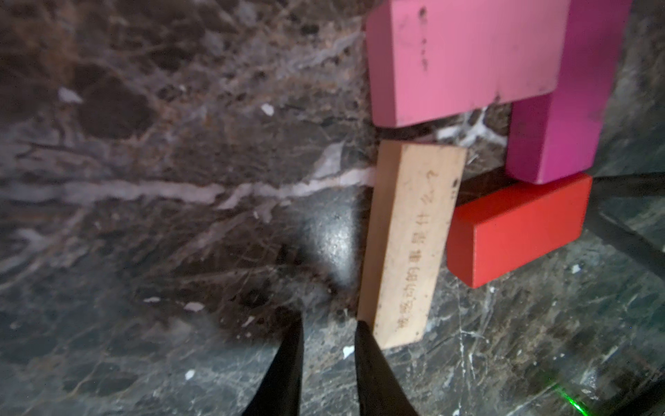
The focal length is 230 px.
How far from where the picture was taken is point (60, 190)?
6.1 centimetres

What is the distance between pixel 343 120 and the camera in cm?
7.6

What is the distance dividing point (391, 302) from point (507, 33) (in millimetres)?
87

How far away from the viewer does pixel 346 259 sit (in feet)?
0.305

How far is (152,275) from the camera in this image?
0.074 metres

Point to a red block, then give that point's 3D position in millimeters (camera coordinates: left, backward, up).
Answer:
[517,230], at (-77, -93, -11)

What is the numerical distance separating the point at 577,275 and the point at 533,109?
0.418ft

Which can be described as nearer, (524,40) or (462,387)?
(524,40)

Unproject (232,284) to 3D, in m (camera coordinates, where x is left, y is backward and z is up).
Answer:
(0.033, -0.082, -0.027)

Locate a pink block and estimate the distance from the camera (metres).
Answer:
[461, 60], 0.065 metres

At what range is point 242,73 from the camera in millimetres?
64

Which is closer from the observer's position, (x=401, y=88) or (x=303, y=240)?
(x=401, y=88)

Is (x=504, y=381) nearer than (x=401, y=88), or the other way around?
(x=401, y=88)

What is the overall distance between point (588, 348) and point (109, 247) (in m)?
0.310

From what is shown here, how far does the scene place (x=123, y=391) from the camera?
0.272ft

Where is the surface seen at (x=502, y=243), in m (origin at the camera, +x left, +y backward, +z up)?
(-0.071, -0.093, -0.016)

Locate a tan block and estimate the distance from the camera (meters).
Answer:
(406, 245), 0.080 meters

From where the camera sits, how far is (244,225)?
3.04 inches

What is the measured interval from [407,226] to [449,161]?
24mm

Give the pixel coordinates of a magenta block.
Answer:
(561, 109)

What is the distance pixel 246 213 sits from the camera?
7.6 centimetres
